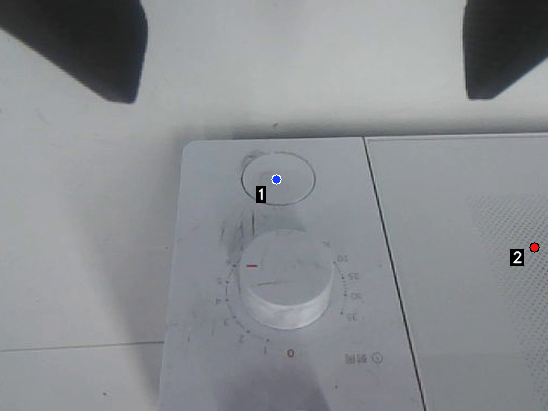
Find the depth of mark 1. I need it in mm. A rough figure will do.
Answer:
261
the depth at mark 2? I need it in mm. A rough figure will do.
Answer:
239
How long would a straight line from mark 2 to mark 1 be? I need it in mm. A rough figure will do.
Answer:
121
